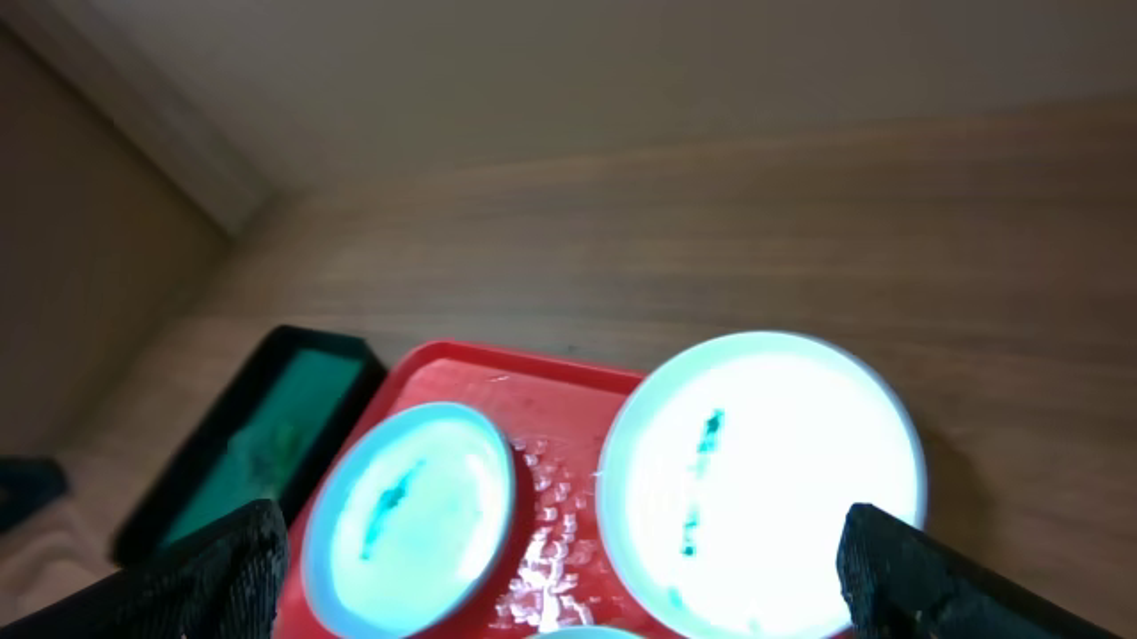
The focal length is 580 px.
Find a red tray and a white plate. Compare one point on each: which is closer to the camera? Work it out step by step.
Red tray: pixel (551, 400), depth ≈ 46.5 cm
White plate: pixel (764, 433), depth ≈ 35.8 cm
Comparison: 35.8 < 46.5
Closer to the camera: white plate
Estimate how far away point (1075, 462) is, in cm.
30.0
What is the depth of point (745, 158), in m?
0.56
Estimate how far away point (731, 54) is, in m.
0.51
